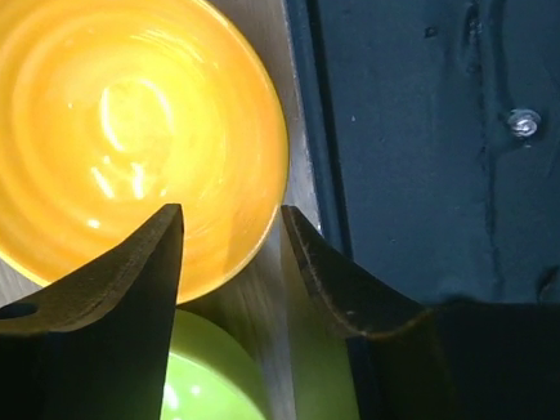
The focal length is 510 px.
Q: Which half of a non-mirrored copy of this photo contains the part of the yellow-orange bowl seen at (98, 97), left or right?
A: Left
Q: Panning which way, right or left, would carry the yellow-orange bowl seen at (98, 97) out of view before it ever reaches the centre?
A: Right
